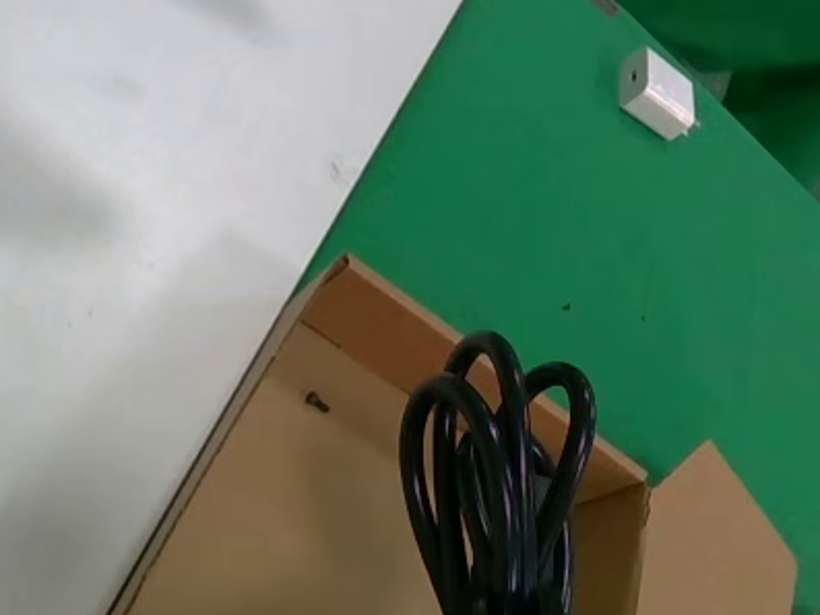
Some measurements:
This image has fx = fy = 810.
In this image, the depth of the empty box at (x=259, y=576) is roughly 0.296 meters.
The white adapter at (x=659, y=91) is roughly 0.068 meters across.
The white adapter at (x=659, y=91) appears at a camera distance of 0.570 meters.
